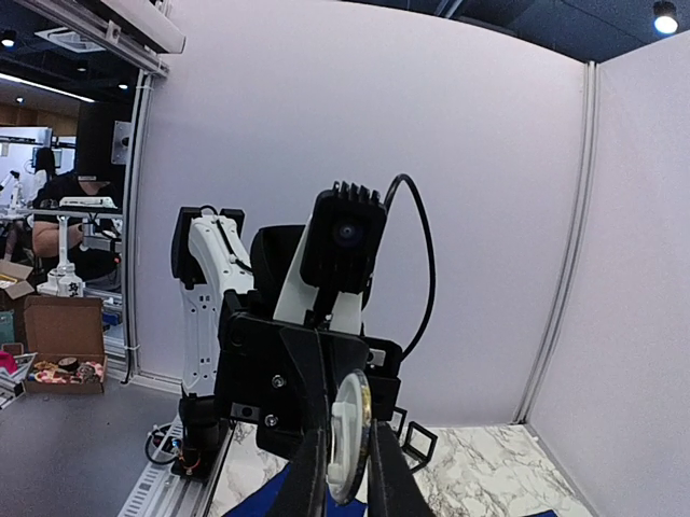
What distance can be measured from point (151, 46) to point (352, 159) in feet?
1.534

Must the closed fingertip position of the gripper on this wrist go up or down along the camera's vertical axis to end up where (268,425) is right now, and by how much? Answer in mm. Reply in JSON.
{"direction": "down", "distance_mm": 30}

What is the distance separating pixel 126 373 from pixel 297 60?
83.8 cm

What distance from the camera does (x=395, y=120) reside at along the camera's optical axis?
73.6 centimetres

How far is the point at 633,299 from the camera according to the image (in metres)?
0.567

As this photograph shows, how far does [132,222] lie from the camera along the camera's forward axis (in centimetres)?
73.7

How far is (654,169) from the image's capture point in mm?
527

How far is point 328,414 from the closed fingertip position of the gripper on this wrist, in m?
0.037

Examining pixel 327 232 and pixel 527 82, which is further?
pixel 527 82

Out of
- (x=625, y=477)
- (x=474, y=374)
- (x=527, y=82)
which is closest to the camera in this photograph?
(x=625, y=477)

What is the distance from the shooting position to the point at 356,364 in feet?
0.547

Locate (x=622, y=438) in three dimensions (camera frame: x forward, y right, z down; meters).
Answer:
(0.504, 0.551, 0.350)

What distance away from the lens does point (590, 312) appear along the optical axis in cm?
69.9

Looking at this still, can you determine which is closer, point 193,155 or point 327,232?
point 327,232

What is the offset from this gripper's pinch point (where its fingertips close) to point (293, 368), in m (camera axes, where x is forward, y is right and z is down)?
(0.062, -0.019, -0.003)

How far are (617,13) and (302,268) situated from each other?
3.917 meters

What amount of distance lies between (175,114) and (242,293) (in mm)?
551

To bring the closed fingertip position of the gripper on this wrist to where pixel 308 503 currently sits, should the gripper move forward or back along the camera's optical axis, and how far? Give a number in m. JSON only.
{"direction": "back", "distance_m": 0.032}

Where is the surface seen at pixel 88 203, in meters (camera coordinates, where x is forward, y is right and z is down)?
(0.921, -0.727, -0.158)

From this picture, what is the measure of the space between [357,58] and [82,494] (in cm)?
96.8

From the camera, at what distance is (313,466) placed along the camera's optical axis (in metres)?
0.075

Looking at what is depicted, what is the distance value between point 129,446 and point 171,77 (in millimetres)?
766

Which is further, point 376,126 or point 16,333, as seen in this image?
point 16,333

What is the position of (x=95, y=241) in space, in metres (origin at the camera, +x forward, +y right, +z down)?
(0.888, -0.672, -0.041)

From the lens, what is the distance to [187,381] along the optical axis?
557 millimetres

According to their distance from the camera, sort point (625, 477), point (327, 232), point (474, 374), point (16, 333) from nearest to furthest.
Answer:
point (327, 232), point (625, 477), point (474, 374), point (16, 333)

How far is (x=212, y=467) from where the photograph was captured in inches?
22.31
